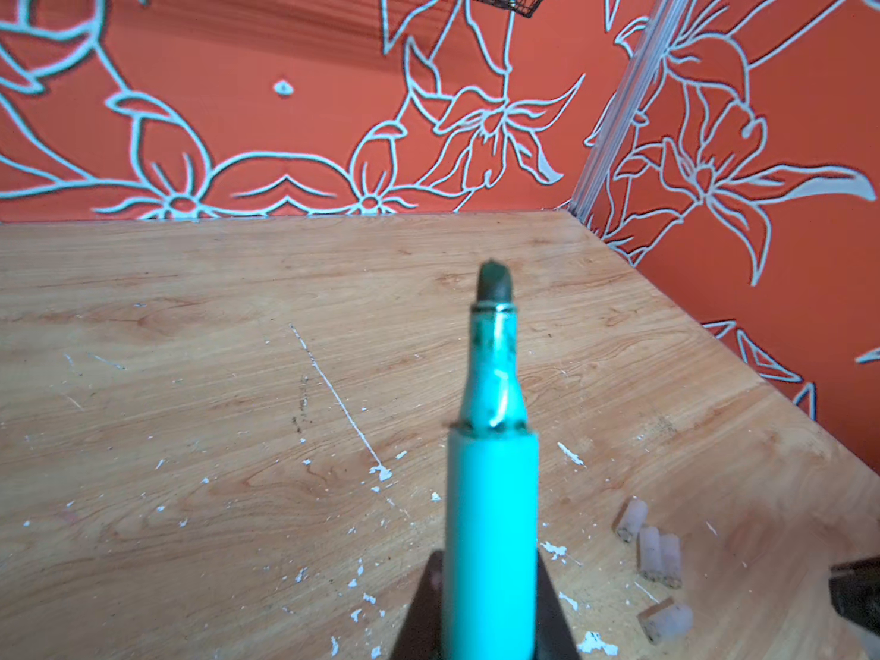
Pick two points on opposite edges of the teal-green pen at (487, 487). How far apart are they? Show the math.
True size ≈ 1.4 cm
Endpoints: (447, 486), (537, 489)
Size in the image = √((537 − 447)² + (489 − 486)²) = 90 px
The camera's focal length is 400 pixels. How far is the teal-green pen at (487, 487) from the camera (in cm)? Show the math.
Distance = focal length × true size / size in the image = 400 × 1.4 / 90 = 6.2 cm
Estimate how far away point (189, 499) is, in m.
0.26
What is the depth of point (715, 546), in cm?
35.2
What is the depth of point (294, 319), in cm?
40.0
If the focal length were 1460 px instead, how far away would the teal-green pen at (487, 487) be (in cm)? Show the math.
Distance = focal length × true size / size in the image = 1460 × 1.4 / 90 = 22.7 cm
